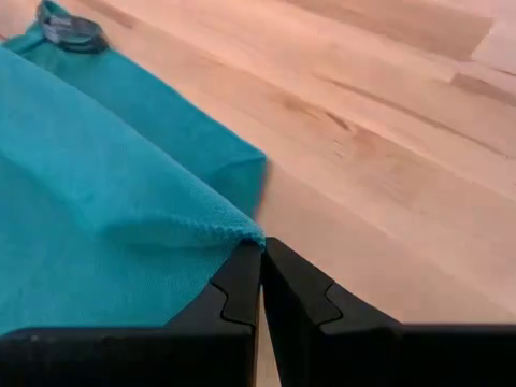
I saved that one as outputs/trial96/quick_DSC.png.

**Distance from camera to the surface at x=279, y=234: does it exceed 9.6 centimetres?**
Yes.

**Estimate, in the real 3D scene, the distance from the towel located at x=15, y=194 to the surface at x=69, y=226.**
Around 5.2 centimetres.

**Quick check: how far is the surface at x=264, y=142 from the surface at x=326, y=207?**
Around 5.7 centimetres.

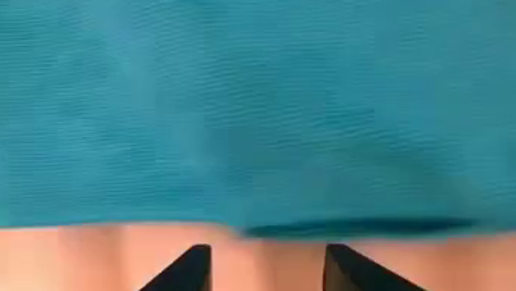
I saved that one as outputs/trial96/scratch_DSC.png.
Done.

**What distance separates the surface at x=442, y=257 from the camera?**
Around 13.4 centimetres.

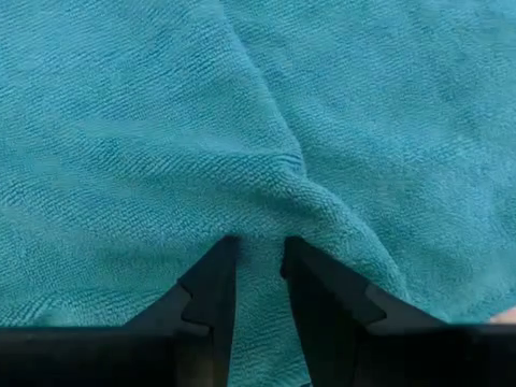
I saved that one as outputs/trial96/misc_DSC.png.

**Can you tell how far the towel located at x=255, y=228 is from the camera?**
Around 11.2 centimetres.

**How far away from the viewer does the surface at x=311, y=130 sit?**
Around 11.7 centimetres.

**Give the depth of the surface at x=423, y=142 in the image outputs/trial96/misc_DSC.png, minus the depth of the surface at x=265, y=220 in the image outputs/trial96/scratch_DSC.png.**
-2.0 centimetres.

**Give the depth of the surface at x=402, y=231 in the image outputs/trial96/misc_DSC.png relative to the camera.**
Around 12.0 centimetres.

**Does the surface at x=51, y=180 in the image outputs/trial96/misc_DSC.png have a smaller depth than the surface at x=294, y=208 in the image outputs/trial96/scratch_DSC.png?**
Yes.

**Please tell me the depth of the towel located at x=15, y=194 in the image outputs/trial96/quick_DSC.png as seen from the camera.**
Around 21.9 centimetres.

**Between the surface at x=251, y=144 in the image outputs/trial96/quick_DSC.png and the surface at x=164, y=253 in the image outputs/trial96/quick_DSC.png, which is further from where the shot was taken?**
The surface at x=251, y=144 in the image outputs/trial96/quick_DSC.png.

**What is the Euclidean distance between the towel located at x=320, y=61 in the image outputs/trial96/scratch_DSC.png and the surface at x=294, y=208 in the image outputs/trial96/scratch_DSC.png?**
Around 4.0 centimetres.

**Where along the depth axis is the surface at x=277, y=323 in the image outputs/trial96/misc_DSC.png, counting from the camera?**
Around 11.6 centimetres.

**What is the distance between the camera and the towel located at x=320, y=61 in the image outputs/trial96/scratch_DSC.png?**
Around 13.3 centimetres.

